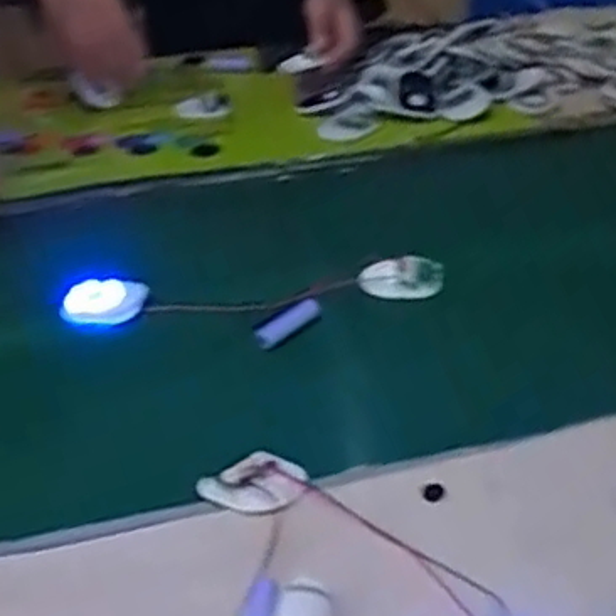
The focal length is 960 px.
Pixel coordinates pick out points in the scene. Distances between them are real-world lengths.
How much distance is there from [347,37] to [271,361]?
0.46m

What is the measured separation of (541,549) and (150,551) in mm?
212

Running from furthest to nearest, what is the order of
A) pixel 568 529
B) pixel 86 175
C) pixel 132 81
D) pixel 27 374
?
pixel 132 81 → pixel 86 175 → pixel 27 374 → pixel 568 529

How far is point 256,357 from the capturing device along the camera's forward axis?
0.73 m

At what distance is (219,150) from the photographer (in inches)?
36.18

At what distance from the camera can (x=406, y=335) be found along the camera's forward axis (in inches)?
30.22

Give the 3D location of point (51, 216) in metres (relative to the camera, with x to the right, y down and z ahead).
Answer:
(-0.228, -0.082, 0.887)

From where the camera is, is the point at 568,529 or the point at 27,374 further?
the point at 27,374

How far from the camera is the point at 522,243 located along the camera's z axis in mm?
776

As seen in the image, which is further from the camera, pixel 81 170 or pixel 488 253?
pixel 81 170

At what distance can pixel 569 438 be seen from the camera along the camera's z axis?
0.54 m

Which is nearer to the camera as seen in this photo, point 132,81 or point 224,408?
point 224,408

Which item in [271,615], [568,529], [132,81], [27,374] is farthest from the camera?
[132,81]

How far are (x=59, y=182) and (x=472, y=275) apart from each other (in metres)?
0.40

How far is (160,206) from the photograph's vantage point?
90.7 centimetres

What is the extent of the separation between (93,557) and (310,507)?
0.374ft

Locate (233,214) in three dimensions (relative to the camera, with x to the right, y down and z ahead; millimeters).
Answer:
(-71, -89, 925)

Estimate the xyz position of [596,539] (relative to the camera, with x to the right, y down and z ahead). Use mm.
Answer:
(161, 129, 530)

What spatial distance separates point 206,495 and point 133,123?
538mm

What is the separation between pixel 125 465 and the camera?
762 mm

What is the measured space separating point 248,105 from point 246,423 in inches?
15.01

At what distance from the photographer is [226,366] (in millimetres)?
734

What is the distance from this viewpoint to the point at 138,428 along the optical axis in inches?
29.39
